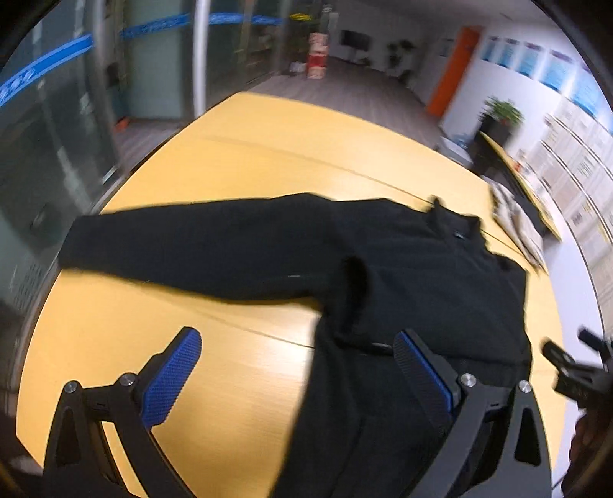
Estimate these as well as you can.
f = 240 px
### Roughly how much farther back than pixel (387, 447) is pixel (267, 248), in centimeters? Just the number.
11.7

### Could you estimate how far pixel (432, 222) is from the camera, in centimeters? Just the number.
42.4

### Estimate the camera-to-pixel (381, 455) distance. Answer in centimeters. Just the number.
20.1

